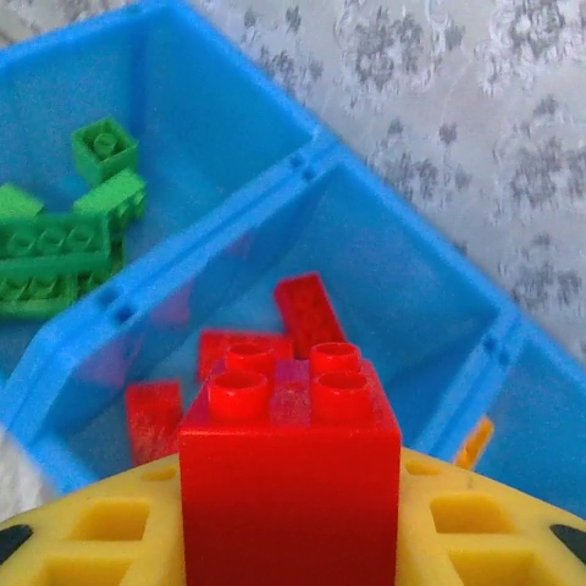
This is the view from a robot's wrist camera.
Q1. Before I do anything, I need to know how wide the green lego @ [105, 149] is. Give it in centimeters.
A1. I'd say 4.5 cm.

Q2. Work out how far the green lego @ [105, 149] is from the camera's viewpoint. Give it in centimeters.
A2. Roughly 32.6 cm.

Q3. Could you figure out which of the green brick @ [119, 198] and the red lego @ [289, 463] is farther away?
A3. The green brick lies farther out.

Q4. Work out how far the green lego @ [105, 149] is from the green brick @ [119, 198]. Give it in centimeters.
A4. About 3.7 cm.

